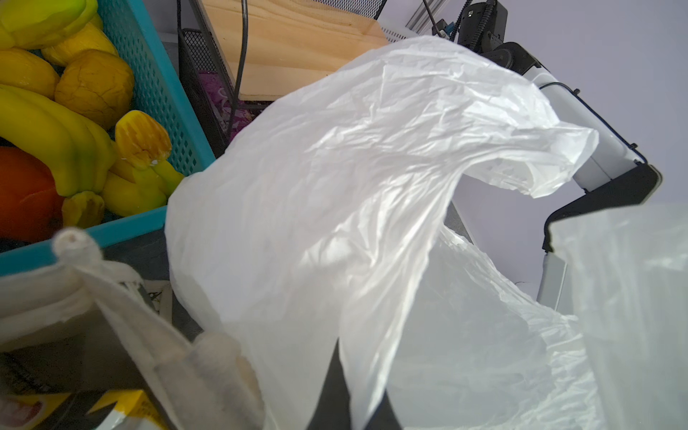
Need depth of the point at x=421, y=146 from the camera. About 10.7 centimeters.
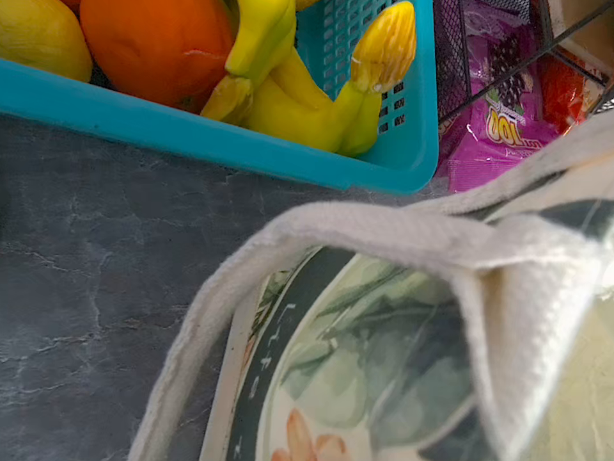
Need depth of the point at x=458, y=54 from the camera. About 33.3 centimeters.
